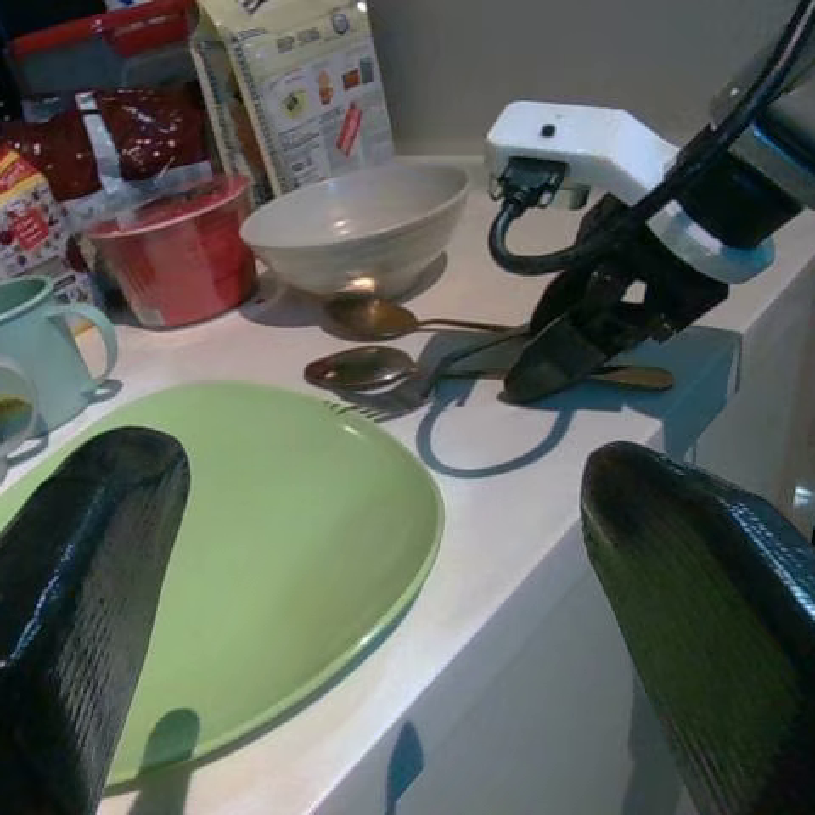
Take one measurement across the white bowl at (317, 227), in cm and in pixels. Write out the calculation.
Actual span: about 14.7 cm
Edge pixels: (243, 225), (452, 231)
Span in pixels = sqrt((452 - 243)^2 + (231 - 225)^2) = 209 px
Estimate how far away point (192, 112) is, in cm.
57.0
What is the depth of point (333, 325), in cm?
45.4
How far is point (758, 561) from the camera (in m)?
0.065
